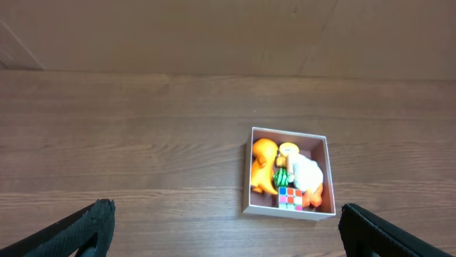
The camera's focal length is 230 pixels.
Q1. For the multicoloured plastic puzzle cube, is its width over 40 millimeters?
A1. yes

